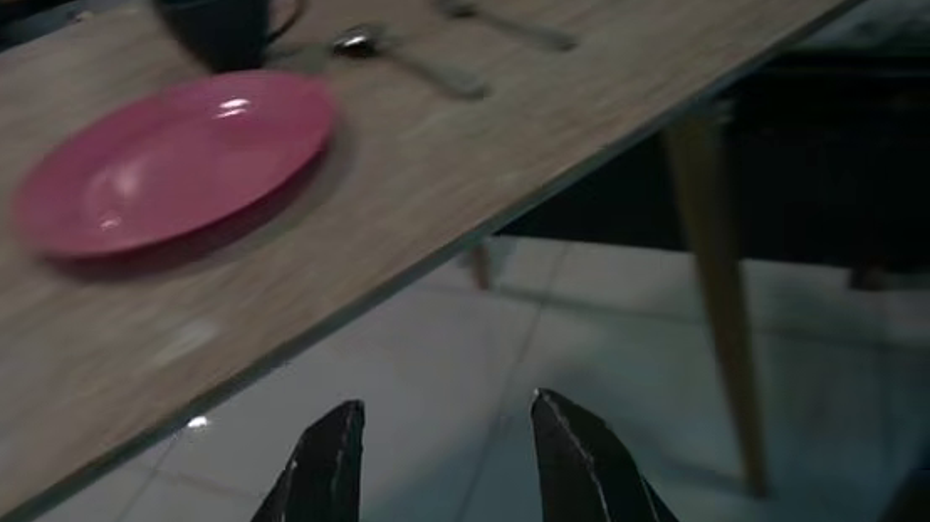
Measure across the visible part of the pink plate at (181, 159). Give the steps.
Physical size: about 20.6 cm
Endpoints: (16, 227), (332, 98)
Size in pixels = sqrt((332 - 16)^2 + (227 - 98)^2) = 341 px
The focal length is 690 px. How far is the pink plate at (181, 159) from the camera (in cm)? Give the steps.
Depth = focal length * physical size / size in pixels = 690 * 20.6 / 341 = 41.7 cm
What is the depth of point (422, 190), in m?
0.371
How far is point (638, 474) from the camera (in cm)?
8.3
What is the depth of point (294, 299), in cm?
32.6
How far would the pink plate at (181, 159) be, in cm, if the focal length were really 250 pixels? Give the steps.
Depth = focal length * physical size / size in pixels = 250 * 20.6 / 341 = 15.1 cm
